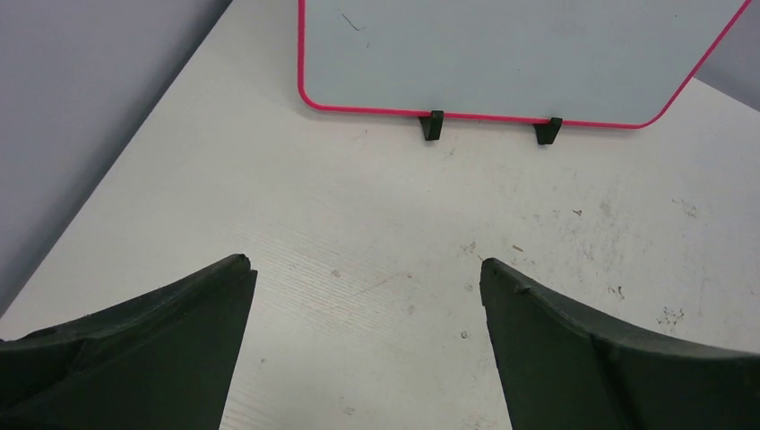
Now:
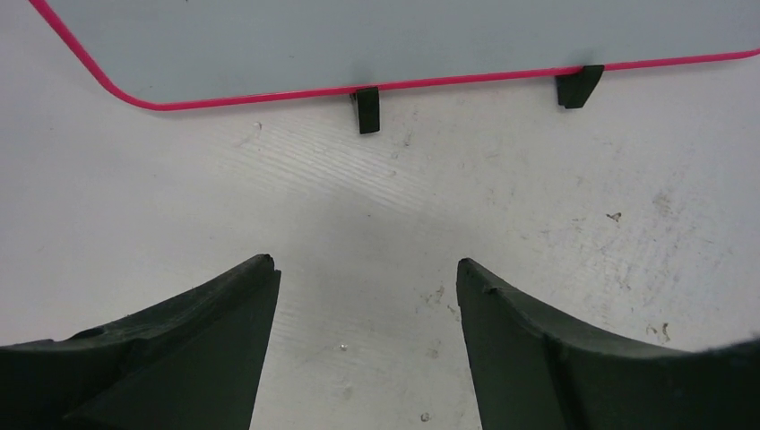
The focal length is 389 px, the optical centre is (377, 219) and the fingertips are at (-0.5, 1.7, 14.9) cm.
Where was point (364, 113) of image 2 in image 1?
[434, 125]
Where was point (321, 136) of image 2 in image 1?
[401, 142]
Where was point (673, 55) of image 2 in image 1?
[599, 119]
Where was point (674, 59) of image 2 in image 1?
[599, 122]
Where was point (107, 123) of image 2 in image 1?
[276, 116]
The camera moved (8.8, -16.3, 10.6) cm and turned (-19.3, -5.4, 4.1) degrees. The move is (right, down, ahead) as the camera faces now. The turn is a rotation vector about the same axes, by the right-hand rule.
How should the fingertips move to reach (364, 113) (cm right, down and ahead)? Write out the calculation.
Match in image 1: (434, 125)
Lens distortion: small
With the camera's turn undone = (434, 125) rotated by (19.3, 5.4, -4.1) degrees = (471, -43)
Disparity in y = -43 - 113 = -156 px
Pixels from centre = -43 - 219 = -262 px
Depth = (focal length · move down - pixels from centre · move ahead) / disparity = (389 · (-16.3) - (-262) · 10.6) / (-156) = (-6340.7 - (-2777.2)) / (-156) = -3563.5 / (-156) = 22.8 cm
Right of the camera = (x - centre x) · depth / focal length = (364 - 377) · 22.8 / 389 = -0.8 cm
Down from the camera = (y - centre y) · depth / focal length = (113 - 219) · 22.8 / 389 = -6.2 cm
Offset = (right, down, depth) - fingertips = (-0.8, -6.2, 22.8) - (-0.5, 1.7, 14.9) = (-0.3, -7.9, 7.9) cm
Between the fingers? no
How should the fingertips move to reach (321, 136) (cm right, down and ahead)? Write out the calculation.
Match in image 1: (401, 142)
Lens distortion: small
With the camera's turn undone = (401, 142) rotated by (19.3, 5.4, -4.1) degrees = (433, -15)
Disparity in y = -15 - 136 = -151 px
Pixels from centre = -15 - 219 = -234 px
Depth = (focal length · move down - pixels from centre · move ahead) / disparity = (389 · (-16.3) - (-234) · 10.6) / (-151) = (-6340.7 - (-2480.4)) / (-151) = -3860.3 / (-151) = 25.6 cm
Right of the camera = (x - centre x) · depth / focal length = (321 - 377) · 25.6 / 389 = -3.7 cm
Down from the camera = (y - centre y) · depth / focal length = (136 - 219) · 25.6 / 389 = -5.5 cm
Offset = (right, down, depth) - fingertips = (-3.7, -5.5, 25.6) - (-0.5, 1.7, 14.9) = (-3.2, -7.2, 10.7) cm
Between the fingers? no
